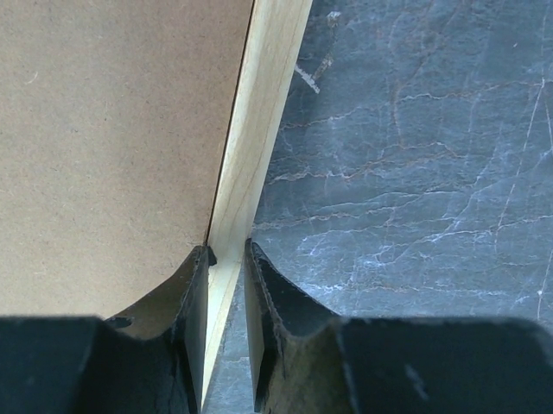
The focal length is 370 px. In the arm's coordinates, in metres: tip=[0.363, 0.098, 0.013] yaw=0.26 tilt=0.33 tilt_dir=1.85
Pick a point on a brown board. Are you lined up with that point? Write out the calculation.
Brown board: at (50, 103)
Where the gripper would land: (226, 247)
Offset right in the image ≈ -0.059 m
Offset up in the image ≈ 0.057 m
Image right, in the arm's axes = (cos(yaw), sin(yaw)) = (cos(0.26), sin(0.26)) = (0.966, 0.257)
Image up, in the arm's axes = (-sin(yaw), cos(yaw)) = (-0.257, 0.966)
Move = offset right × image right + offset up × image up = -0.059 × (0.966, 0.257) + 0.057 × (-0.257, 0.966) = (-0.072, 0.040) m
Target = tip + move = (0.363, 0.098) + (-0.072, 0.040) = (0.291, 0.138) m
Distance to move = √((-0.072)² + 0.040²) = 0.082 m
Lined up (within 0.02 m)? 0.082 ≥ 0.02, so no
